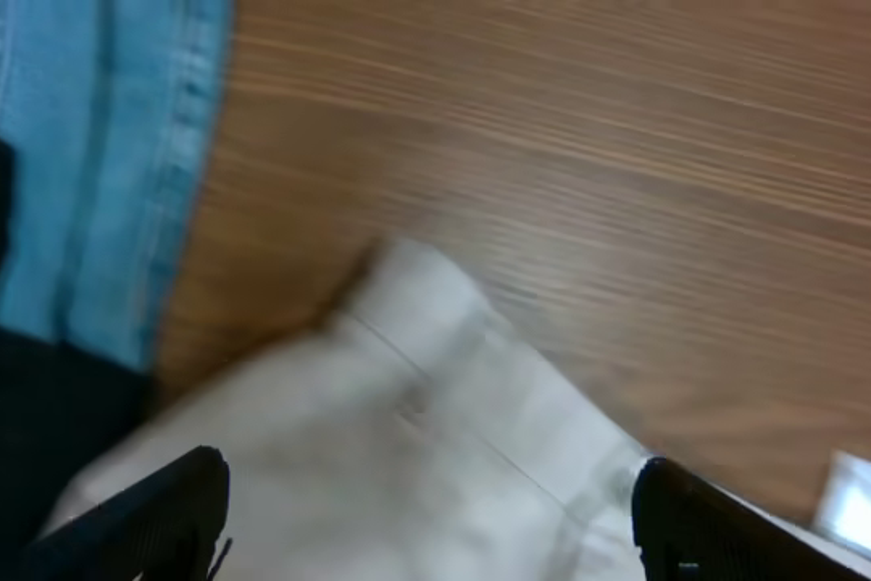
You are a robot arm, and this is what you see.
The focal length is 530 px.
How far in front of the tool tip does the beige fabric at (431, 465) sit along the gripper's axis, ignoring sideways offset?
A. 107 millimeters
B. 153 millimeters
A.
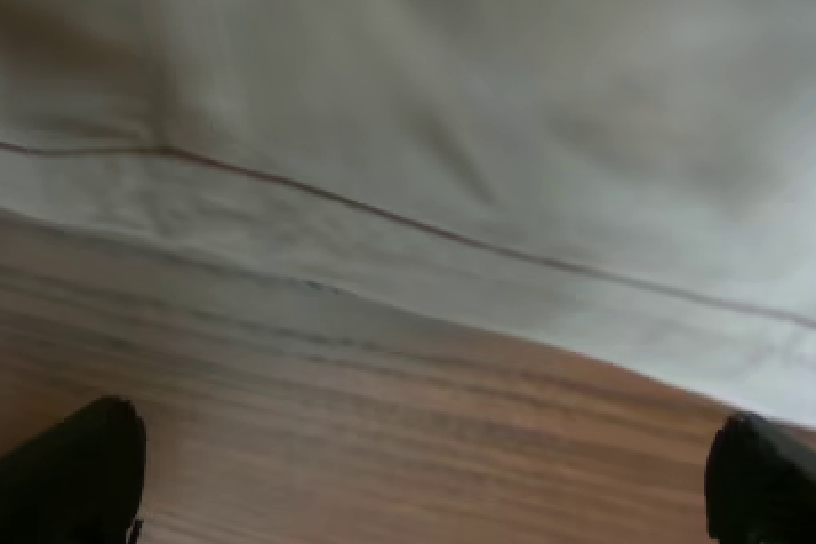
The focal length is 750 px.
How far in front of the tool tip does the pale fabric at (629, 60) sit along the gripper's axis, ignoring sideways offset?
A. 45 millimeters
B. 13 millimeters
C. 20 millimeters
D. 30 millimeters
A.
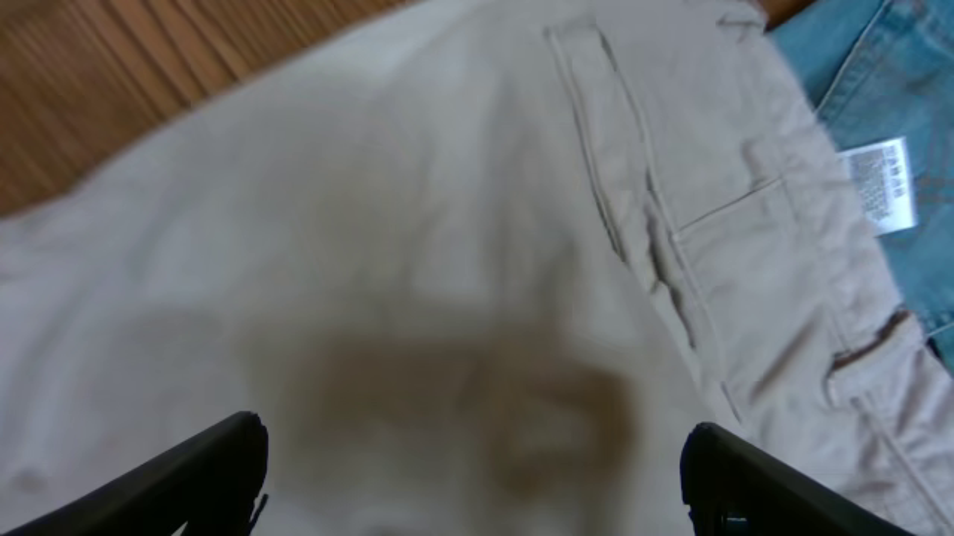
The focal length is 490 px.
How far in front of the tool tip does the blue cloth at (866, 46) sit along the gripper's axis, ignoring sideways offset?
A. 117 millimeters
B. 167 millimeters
B.
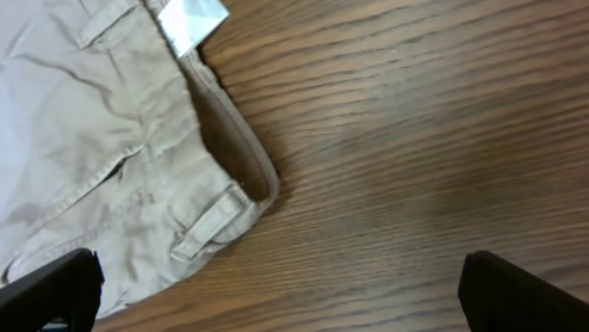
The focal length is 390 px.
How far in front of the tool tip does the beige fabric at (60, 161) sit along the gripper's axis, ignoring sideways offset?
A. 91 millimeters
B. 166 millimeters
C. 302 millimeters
B.
